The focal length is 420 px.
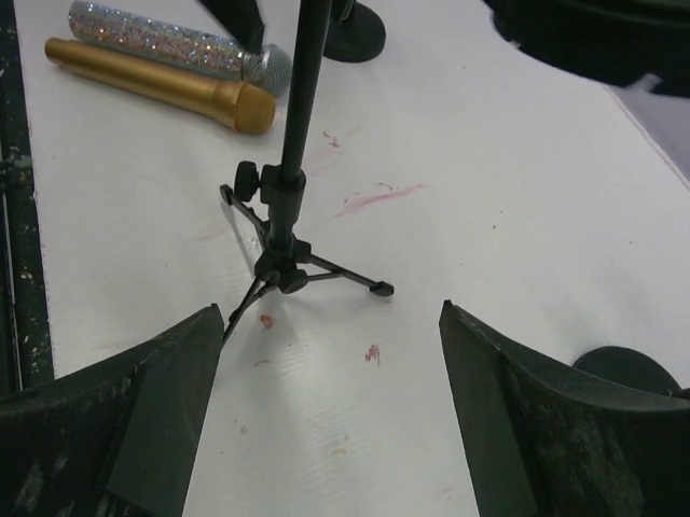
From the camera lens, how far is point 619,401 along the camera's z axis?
65 millimetres

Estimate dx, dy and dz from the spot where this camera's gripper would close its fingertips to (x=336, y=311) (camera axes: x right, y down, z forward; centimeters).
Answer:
(-0.4, 2.5, 22.0)

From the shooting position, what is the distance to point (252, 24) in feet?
0.421

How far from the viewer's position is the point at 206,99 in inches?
16.15

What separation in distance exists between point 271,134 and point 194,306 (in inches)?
7.98

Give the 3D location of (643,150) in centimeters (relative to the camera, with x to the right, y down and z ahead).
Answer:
(38.8, -14.5, 55.0)

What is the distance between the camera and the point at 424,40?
571 millimetres

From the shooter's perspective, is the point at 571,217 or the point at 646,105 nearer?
the point at 571,217

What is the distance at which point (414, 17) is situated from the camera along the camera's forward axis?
59.2 cm

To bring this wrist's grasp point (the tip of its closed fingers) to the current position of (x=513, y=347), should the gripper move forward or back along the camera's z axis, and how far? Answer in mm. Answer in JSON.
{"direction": "back", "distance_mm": 47}

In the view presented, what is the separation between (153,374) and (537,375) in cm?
8.4

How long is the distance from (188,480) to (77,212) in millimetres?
332

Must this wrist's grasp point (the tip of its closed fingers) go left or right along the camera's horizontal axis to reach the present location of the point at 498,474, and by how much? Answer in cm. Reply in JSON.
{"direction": "right", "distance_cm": 4.0}

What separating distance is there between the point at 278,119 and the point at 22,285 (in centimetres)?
28.3

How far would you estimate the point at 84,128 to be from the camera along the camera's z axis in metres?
0.409

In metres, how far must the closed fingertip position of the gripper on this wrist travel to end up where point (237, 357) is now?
0.212

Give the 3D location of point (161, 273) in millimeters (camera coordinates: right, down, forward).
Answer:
(-158, 10, 356)

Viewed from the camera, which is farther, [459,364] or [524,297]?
[524,297]

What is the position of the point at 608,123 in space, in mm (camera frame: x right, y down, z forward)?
(350, -185, 562)

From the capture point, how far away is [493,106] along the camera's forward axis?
0.534m

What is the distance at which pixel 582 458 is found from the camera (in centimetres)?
6.0

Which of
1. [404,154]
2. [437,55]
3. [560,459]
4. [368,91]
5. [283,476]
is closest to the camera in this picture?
[560,459]

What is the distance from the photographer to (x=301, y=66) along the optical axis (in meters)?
0.176

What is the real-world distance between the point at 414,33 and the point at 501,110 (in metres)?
0.163

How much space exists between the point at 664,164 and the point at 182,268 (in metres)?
0.598

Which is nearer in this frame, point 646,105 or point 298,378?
point 298,378

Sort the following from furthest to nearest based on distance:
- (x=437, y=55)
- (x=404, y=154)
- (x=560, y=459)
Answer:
(x=437, y=55) → (x=404, y=154) → (x=560, y=459)
